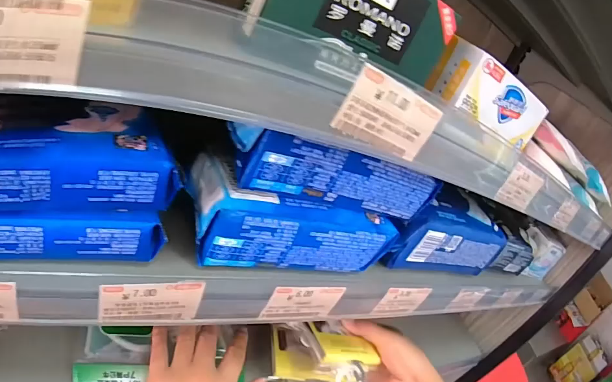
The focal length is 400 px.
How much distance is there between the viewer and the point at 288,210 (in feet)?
0.76

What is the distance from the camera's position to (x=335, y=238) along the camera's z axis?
0.25 metres

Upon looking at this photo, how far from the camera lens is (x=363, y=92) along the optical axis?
15.9 cm

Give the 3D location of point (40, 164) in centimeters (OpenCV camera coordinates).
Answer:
(-10.9, -1.6, 14.2)

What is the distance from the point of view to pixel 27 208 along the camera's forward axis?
0.485 ft

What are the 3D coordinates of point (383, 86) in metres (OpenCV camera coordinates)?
(0.033, -0.044, 0.161)

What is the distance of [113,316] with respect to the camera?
18.3 cm

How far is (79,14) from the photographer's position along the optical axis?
0.317ft

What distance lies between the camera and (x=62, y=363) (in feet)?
0.90

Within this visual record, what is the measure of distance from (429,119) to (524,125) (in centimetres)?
14.8

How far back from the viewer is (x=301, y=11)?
0.16 meters

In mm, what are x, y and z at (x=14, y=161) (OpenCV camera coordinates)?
(-119, -18, 135)

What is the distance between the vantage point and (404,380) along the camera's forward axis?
1.205 feet

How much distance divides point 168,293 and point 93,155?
0.266 ft
